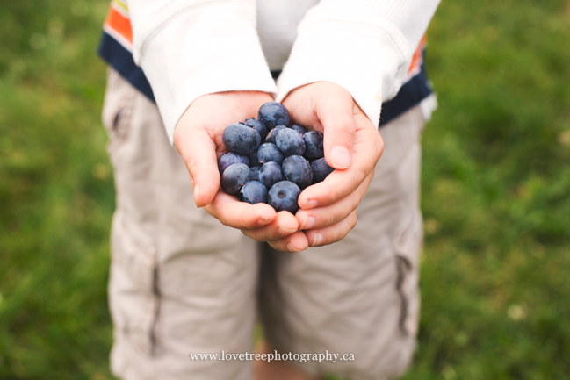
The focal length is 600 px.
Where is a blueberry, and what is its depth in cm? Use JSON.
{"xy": [241, 139], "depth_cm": 37.2}
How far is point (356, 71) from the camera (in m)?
0.394
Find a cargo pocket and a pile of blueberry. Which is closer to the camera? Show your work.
Cargo pocket: pixel (134, 286), depth ≈ 51.3 cm
Pile of blueberry: pixel (271, 159), depth ≈ 38.0 cm
Comparison: 38.0 < 51.3
Closer: pile of blueberry
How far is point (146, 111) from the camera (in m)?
0.467
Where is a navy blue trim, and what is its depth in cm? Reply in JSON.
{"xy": [143, 85], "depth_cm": 45.3}
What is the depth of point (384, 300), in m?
0.549
